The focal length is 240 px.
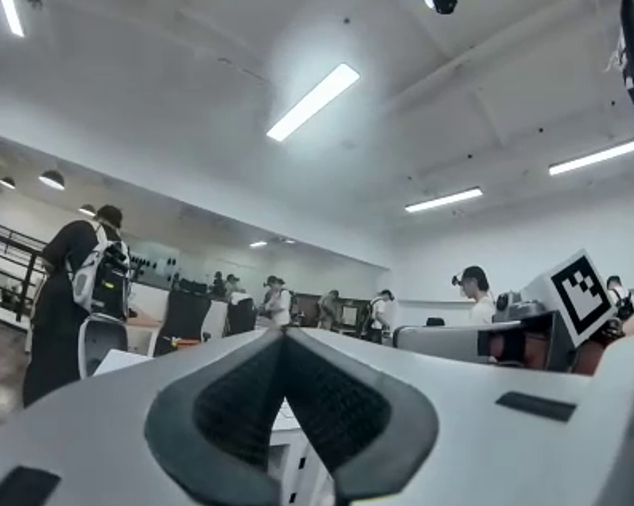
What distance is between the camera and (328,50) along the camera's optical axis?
212.4cm

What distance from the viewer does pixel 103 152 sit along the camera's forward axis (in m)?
2.286

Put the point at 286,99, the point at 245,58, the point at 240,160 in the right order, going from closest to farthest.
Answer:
1. the point at 245,58
2. the point at 286,99
3. the point at 240,160

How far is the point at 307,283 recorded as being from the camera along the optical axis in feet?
22.853

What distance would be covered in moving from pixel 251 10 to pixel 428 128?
107.82 inches

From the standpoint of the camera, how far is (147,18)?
1575 mm

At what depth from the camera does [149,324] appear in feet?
5.996

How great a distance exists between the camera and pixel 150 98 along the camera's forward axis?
266.8 centimetres

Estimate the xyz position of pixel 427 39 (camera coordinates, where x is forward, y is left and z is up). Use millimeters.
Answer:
(1841, -1235, 2141)

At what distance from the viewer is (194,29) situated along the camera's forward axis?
1.826 meters

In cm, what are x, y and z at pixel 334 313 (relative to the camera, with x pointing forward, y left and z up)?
(585.4, -42.9, -145.9)

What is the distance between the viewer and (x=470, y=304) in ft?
15.048

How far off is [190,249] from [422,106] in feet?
19.183

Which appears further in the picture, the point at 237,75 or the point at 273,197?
the point at 273,197

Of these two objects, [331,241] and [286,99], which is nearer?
[286,99]

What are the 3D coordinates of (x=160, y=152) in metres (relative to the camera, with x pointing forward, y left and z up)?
(2.809, 2.230, 1.395)

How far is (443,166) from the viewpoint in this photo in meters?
3.757

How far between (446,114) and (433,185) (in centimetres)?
177.3

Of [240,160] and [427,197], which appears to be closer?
[240,160]

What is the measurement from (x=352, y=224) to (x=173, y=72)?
427.6cm

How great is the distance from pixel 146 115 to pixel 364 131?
3319 mm

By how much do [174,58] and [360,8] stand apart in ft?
7.759

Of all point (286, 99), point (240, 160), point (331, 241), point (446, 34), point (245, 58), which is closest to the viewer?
point (446, 34)
